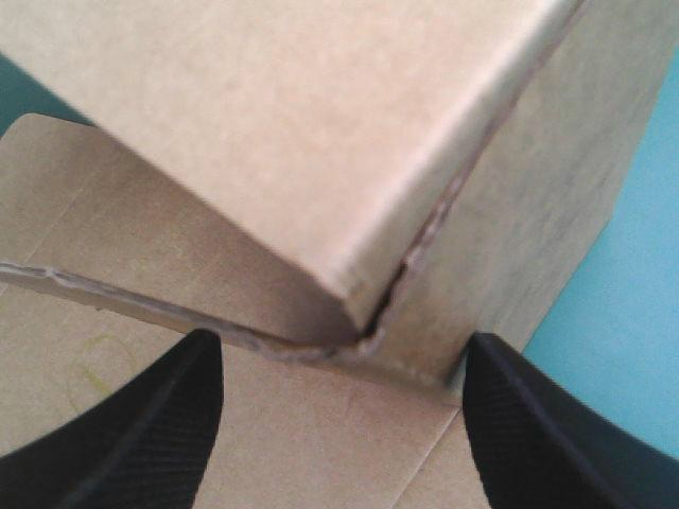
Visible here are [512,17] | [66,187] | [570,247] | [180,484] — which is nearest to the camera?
[512,17]

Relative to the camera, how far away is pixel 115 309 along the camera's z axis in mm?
300

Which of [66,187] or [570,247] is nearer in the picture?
[570,247]

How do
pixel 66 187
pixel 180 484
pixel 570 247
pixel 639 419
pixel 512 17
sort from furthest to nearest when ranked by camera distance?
1. pixel 66 187
2. pixel 639 419
3. pixel 570 247
4. pixel 180 484
5. pixel 512 17

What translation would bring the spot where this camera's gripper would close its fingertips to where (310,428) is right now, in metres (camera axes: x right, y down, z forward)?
(-0.014, 0.061, 0.124)

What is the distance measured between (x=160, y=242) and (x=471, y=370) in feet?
0.78

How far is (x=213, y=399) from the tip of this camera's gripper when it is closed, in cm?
3.0

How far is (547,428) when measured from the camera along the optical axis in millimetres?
81

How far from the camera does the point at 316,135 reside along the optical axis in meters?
0.07

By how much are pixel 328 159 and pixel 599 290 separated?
196mm

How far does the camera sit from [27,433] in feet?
0.98

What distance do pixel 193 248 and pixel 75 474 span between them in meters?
0.24

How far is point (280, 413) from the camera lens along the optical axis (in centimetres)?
25.3

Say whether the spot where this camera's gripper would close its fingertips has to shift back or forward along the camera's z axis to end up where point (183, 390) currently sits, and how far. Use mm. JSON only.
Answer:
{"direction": "back", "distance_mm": 28}

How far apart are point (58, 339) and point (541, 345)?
26.8 centimetres

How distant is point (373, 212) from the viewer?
0.209ft

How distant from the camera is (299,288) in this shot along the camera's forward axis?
27.0cm

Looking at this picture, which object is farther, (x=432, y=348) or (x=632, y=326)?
(x=632, y=326)

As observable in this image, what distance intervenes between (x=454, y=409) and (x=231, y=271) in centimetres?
13.5

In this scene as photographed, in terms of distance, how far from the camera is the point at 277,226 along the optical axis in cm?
6.6

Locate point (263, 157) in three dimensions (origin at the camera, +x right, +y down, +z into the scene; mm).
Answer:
(-10, -10, 71)

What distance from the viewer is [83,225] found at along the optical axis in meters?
0.33

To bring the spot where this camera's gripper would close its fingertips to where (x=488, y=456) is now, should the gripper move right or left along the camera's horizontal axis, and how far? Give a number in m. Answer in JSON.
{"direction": "right", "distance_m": 0.029}

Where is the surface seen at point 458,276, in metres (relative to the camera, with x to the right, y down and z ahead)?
(0.021, 0.008, 0.091)

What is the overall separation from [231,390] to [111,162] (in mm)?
175

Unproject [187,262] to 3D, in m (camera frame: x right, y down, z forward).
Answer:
(-0.086, 0.019, 0.298)

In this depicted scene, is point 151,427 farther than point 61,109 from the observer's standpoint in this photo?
No
